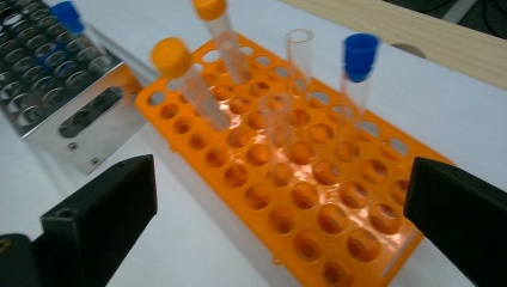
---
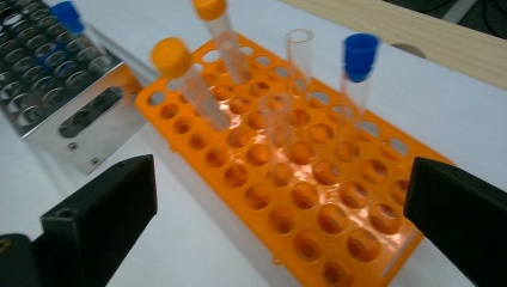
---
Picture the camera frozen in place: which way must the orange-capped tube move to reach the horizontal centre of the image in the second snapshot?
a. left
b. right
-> b. right
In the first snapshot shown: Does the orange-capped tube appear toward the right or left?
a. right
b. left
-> b. left
